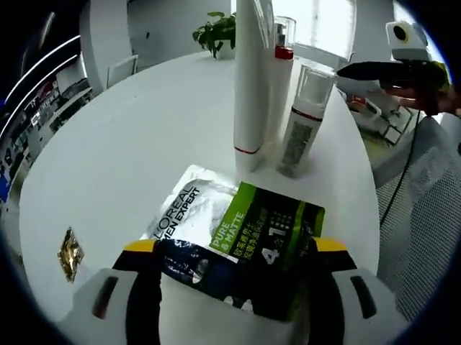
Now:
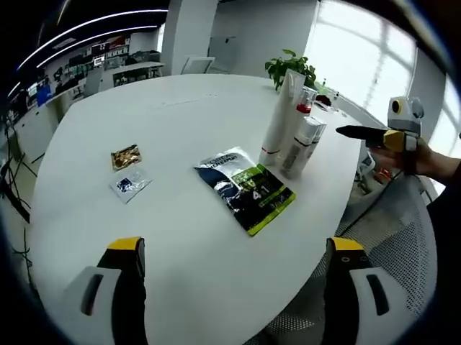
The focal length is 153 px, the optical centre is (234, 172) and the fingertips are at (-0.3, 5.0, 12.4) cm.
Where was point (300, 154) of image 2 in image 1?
[312, 136]
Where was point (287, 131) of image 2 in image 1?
[270, 101]
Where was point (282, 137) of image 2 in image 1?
[265, 116]
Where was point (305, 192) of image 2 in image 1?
[330, 189]
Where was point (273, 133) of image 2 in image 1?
[249, 118]
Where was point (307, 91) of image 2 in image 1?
[278, 22]
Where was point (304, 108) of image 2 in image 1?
[284, 52]
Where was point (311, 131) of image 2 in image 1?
[323, 89]
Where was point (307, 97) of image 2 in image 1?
[282, 30]
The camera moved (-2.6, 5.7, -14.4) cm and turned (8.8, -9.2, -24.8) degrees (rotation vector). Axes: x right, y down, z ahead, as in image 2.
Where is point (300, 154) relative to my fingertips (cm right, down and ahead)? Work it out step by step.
In image 1: (312, 136)
Lens distortion: noticeable, but triangulation still works here
With the camera's turn undone = (312, 136) rotated by (-8.8, 9.2, 24.8) degrees = (349, 202)
Parallax in x = 349 − 300 = 49 px
Pixels from centre = 349 − 234 = 115 px
Depth = (focal length × move right − pixels from centre × move ahead) / parallax = (153 × (-2.6) − 115 × (-14.4)) / 49 = (-397.8 − (-1656)) / 49 = 1258.2 / 49 = 25.7 cm
Right of the camera ≈ 12.1 cm
Down from the camera ≈ -3.1 cm
Offset = (right, down, depth) − fingertips = (12.1, -3.1, 25.7) − (-0.3, 5.0, 12.4) = (12.4, -8.1, 13.3) cm
Would the fingertips close on that exact spot? no
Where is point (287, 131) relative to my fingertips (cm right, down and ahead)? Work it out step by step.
In image 1: (270, 101)
Lens distortion: small
With the camera's turn undone = (270, 101) rotated by (-8.8, 9.2, 24.8) degrees = (317, 150)
Parallax in x = 317 − 287 = 30 px
Pixels from centre = 317 − 234 = 83 px
Depth = (focal length × move right − pixels from centre × move ahead) / parallax = (153 × (-2.6) − 83 × (-14.4)) / 30 = (-397.8 − (-1195.2)) / 30 = 797.4 / 30 = 26.6 cm
Right of the camera ≈ 10.1 cm
Down from the camera ≈ -7.7 cm
Offset = (right, down, depth) − fingertips = (10.1, -7.7, 26.6) − (-0.3, 5.0, 12.4) = (10.4, -12.7, 14.2) cm
Would the fingertips close on that exact spot? no
